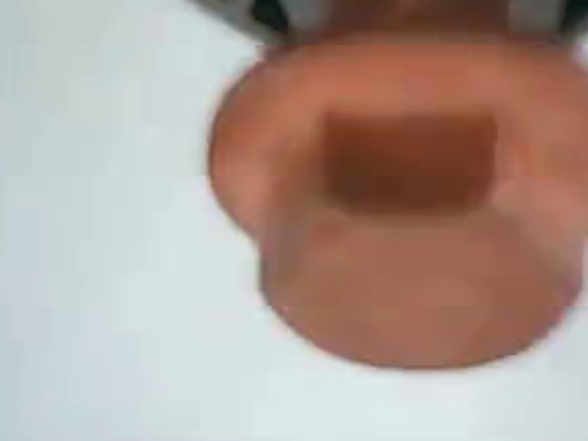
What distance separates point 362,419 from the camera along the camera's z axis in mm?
201

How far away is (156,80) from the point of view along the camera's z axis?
17.2 cm

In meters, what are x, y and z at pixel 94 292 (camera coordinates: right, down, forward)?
(-0.040, 0.014, 0.180)

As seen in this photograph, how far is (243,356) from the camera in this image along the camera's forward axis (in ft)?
0.629

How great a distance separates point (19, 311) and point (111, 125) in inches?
1.64

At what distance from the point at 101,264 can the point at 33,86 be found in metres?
0.037

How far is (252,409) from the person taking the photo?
7.70 inches

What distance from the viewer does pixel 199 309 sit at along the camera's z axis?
0.187 meters

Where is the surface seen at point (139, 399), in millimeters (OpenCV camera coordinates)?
(-32, 37, 189)

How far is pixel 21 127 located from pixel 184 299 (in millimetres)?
47

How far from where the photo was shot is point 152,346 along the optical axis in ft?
0.611

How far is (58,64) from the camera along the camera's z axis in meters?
0.167

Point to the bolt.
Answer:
[419,188]

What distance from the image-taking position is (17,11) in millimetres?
164

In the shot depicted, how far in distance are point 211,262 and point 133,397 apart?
33 mm
